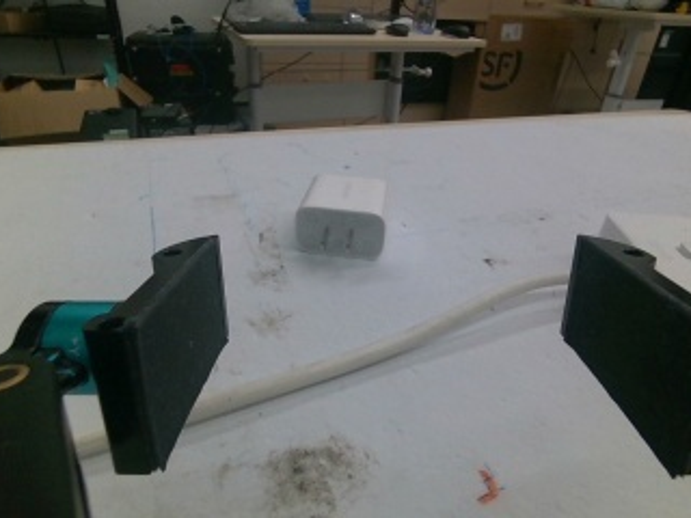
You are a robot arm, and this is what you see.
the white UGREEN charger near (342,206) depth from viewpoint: 24.2 cm
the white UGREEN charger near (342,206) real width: 4.4 cm
